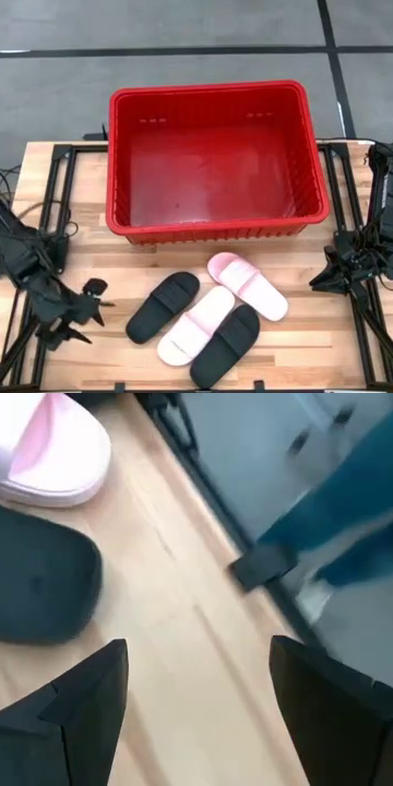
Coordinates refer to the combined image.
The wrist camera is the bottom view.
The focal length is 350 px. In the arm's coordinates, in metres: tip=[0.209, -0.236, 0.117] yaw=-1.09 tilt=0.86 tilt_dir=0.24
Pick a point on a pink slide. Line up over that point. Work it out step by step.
Pink slide: at (5, 442)
Going straight down, the gripper lands at: (136, 712)
Error right in the image ≈ -0.094 m
Error up in the image ≈ 0.143 m
Image right, in the arm's axes = (cos(yaw), sin(yaw)) = (cos(-1.09), sin(-1.09)) = (0.462, -0.887)
Image up, in the arm's axes = (-sin(yaw), cos(yaw)) = (0.887, 0.462)
Move = error right × image right + error up × image up = -0.094 × (0.462, -0.887) + 0.143 × (0.887, 0.462) = (0.083, 0.149) m
New position = tip + move = (0.209, -0.236) + (0.083, 0.149) = (0.292, -0.087) m
Distance to move = √(0.083² + 0.149²) = 0.171 m
Already lined up (within 0.02 m)? 0.171 ≥ 0.02, so no
